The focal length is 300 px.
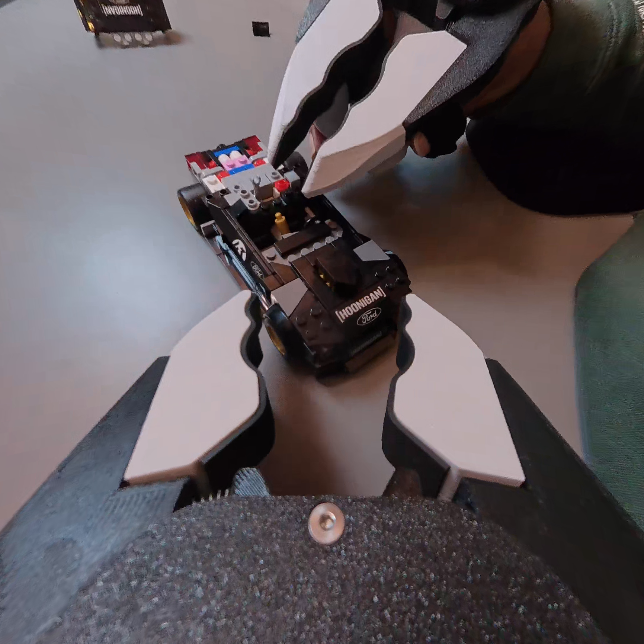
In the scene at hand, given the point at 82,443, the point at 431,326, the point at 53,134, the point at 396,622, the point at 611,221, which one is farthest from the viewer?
the point at 611,221

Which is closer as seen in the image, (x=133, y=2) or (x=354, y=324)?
(x=354, y=324)

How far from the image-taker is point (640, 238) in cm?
18.6

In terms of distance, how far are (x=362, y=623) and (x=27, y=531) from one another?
0.185 ft

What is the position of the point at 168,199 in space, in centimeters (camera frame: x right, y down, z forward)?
(-9.8, -7.9, 19.4)

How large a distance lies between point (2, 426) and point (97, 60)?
0.284m

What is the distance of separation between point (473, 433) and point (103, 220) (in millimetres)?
218

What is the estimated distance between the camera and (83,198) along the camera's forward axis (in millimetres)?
186

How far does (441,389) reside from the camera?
7.8 cm

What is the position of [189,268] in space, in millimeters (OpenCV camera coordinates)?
(-76, -31, 175)

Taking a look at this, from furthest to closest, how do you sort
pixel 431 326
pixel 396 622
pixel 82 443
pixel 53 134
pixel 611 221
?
pixel 611 221
pixel 53 134
pixel 431 326
pixel 82 443
pixel 396 622

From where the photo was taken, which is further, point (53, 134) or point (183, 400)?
point (53, 134)

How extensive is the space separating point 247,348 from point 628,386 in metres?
0.196

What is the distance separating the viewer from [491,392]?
7.7cm

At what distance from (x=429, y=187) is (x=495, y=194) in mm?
56

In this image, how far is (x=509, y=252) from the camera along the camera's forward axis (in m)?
0.211

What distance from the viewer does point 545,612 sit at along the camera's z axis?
40mm

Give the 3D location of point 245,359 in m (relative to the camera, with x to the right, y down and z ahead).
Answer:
(-0.022, 0.011, 0.088)

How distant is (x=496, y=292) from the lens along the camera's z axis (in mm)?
194

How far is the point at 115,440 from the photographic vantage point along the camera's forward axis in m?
0.067

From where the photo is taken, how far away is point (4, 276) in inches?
6.30

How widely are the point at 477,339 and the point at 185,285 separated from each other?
0.173m

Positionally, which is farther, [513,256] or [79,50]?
[79,50]
